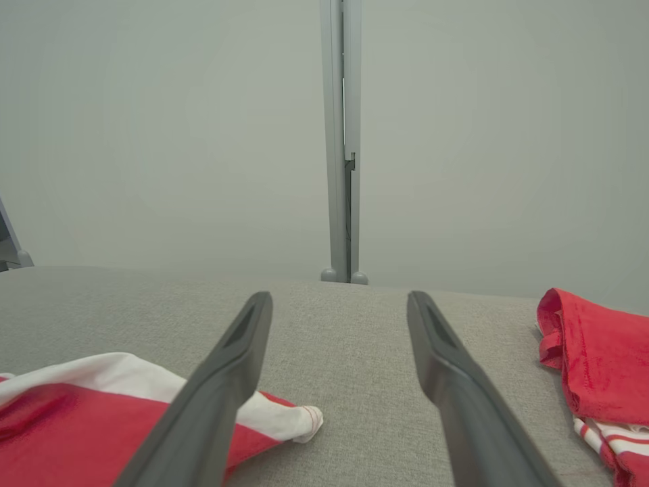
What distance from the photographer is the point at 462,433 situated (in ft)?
0.200

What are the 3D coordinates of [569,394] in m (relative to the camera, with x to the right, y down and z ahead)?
(0.174, 0.107, 0.219)

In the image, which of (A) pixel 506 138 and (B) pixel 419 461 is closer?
(B) pixel 419 461

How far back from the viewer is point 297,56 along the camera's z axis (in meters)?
0.656

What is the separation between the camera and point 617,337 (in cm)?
24.5

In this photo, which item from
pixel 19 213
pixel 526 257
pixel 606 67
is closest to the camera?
pixel 606 67

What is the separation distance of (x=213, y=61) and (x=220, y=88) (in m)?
0.051

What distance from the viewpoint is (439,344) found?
0.258 feet

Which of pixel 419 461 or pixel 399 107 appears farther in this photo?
pixel 399 107

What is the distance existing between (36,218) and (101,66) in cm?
50.0

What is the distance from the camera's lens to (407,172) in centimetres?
66.9

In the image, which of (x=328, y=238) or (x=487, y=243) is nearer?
(x=487, y=243)

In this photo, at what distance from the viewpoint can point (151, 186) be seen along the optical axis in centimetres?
83.0

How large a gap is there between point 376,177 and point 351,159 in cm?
6.2

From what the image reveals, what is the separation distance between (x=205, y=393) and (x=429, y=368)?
5.2cm

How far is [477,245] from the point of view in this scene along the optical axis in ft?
2.234

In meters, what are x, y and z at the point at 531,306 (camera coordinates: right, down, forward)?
(0.241, 0.073, 0.375)

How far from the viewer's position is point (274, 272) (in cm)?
83.6

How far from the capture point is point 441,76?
59.9cm

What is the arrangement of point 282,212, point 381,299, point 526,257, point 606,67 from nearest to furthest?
1. point 381,299
2. point 606,67
3. point 526,257
4. point 282,212

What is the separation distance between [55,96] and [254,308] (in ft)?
3.281

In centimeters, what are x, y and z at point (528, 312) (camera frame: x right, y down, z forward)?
(22.9, 7.7, 36.0)

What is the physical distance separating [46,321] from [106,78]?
619 mm
